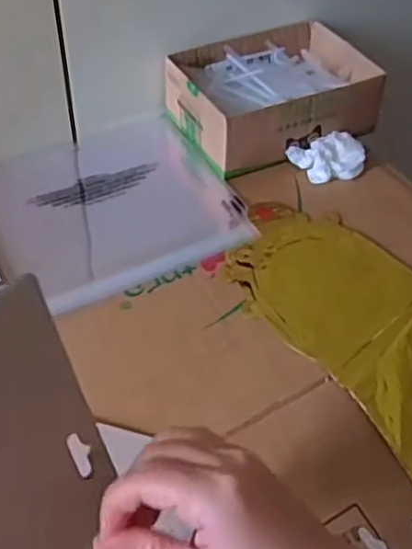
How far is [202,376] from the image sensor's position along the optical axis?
0.49 metres

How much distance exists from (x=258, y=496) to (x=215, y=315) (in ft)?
0.73

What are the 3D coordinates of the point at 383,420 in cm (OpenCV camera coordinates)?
(11.8, 9.5, 45.4)

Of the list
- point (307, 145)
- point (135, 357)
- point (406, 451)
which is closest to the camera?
point (406, 451)

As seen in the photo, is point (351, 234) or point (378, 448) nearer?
point (378, 448)

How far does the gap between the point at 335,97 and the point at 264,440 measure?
33.1cm

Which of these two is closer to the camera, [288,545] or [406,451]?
[288,545]

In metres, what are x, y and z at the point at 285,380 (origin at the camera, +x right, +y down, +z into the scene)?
(0.056, 0.073, 0.478)

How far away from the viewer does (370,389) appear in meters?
0.47

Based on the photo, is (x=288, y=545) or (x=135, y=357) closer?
(x=288, y=545)

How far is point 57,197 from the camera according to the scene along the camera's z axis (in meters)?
0.60

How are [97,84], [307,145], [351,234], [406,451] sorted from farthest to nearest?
[97,84], [307,145], [351,234], [406,451]

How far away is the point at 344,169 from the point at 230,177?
0.360 feet

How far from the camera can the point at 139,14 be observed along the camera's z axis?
69.6 centimetres

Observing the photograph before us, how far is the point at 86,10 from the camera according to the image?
68.7 cm

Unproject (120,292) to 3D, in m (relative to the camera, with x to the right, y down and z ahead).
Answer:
(-0.067, 0.013, 0.522)

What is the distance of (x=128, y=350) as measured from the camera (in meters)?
0.50

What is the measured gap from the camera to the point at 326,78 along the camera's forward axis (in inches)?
26.05

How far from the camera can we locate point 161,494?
0.30m

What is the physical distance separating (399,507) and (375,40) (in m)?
0.59

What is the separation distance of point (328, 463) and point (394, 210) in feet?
0.85

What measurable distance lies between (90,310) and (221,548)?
0.25m

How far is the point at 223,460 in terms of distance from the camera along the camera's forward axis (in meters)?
0.31
